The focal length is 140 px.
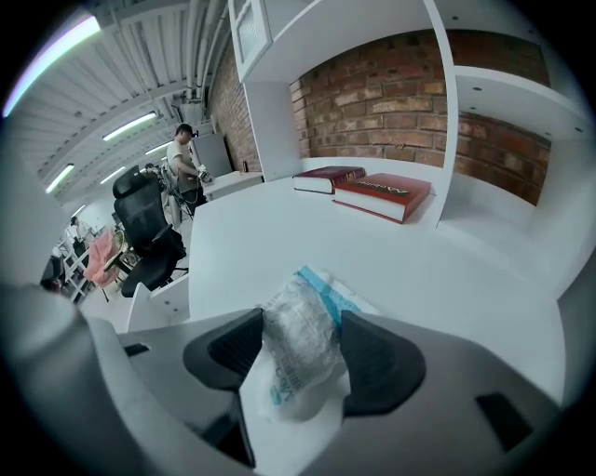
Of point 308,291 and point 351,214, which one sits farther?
point 351,214

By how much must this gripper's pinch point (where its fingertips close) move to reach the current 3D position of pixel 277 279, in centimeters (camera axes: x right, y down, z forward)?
(-1.9, -0.8, 5.4)

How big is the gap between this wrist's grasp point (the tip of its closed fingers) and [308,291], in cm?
1.9

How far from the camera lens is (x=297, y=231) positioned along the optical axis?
0.240 meters

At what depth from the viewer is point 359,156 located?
52.8cm

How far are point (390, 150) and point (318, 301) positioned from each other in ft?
1.933

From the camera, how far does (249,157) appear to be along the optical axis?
1.528 metres

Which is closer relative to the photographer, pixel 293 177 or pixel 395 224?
pixel 395 224

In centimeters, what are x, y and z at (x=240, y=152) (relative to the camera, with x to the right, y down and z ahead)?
(-82.7, -124.8, 167.8)

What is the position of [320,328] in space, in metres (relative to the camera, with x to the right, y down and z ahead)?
(0.015, 0.063, 0.090)

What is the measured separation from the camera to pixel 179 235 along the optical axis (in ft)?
3.044

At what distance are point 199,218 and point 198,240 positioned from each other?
17.8 cm

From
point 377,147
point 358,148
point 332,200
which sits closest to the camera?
point 332,200

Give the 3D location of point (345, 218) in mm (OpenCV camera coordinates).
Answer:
(87, -44, 257)

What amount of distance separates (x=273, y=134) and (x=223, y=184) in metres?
0.827

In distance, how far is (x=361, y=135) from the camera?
0.469 metres

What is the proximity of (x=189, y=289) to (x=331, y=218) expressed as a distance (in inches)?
10.39

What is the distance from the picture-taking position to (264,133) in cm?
56.8

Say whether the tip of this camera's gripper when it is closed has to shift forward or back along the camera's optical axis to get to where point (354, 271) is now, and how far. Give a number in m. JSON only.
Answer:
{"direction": "forward", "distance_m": 0.047}

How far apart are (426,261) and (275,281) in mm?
190

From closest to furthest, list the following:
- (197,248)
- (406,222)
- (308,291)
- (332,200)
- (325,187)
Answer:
(308,291)
(406,222)
(197,248)
(332,200)
(325,187)

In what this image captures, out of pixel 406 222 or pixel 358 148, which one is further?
pixel 358 148

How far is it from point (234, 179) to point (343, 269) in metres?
1.455

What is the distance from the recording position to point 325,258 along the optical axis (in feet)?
0.580

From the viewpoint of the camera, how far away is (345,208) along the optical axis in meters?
0.290

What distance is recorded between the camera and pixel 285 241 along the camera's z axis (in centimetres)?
22.2

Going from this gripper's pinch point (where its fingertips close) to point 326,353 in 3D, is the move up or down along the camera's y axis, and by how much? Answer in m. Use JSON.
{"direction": "down", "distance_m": 0.027}
